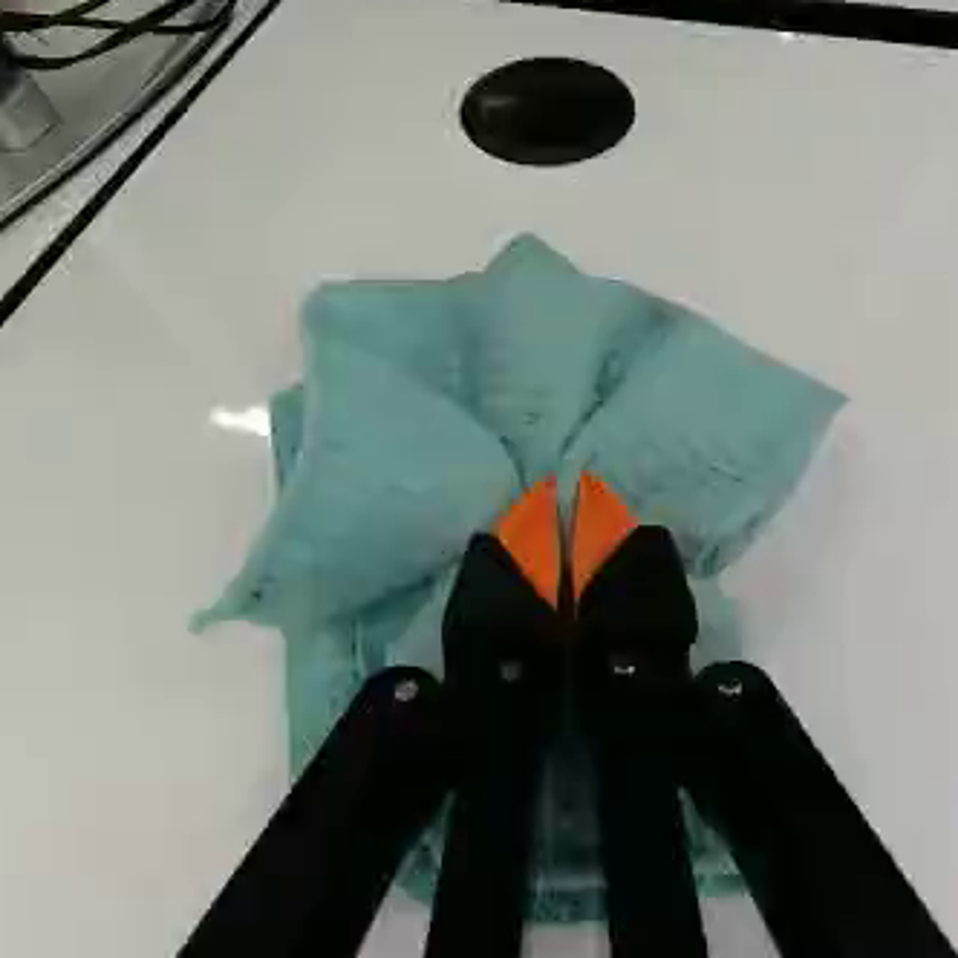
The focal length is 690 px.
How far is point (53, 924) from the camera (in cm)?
16.8
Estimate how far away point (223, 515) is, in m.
0.23
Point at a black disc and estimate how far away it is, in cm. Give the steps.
Pixel: (538, 108)
Endpoints: (460, 111), (633, 111)
Span in the image = 633 − 460 = 173 px
Real span ≈ 8.6 cm
Depth = focal length × real span ÷ span in the image = 690 × 8.6 ÷ 173 = 34.3 cm
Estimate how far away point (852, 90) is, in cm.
34.6
